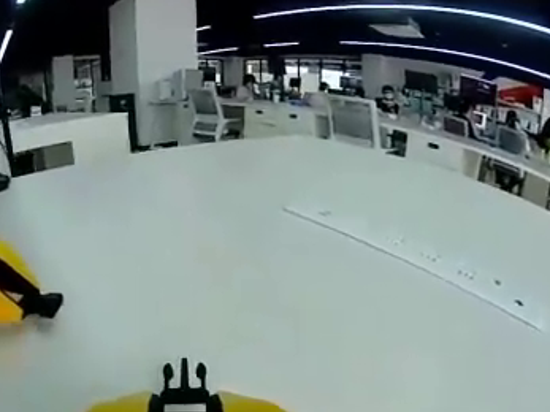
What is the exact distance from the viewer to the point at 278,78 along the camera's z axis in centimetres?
491.1

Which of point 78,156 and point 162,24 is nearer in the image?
point 78,156

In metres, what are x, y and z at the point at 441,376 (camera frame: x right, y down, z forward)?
(0.101, 0.088, 0.156)

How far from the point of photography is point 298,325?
19.0 cm

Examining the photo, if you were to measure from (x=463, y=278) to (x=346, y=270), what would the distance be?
0.378ft

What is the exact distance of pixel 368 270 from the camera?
26.1 centimetres

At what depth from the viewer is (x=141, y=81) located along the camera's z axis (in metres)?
4.22

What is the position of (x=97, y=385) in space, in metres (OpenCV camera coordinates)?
(-0.081, 0.085, 0.126)

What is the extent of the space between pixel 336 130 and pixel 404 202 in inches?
80.12

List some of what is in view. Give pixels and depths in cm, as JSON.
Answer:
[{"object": "long white strip", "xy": [428, 262], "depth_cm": 28.4}]

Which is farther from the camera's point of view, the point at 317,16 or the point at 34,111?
the point at 317,16

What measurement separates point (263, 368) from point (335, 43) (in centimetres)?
565.2

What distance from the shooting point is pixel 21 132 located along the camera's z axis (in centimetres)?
149.9

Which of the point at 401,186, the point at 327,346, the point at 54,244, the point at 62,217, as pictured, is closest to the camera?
the point at 327,346

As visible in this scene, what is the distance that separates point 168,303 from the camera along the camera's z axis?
197mm

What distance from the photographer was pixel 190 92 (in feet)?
11.58

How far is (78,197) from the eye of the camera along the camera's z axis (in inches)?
15.10

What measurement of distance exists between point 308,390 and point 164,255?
6.39 inches
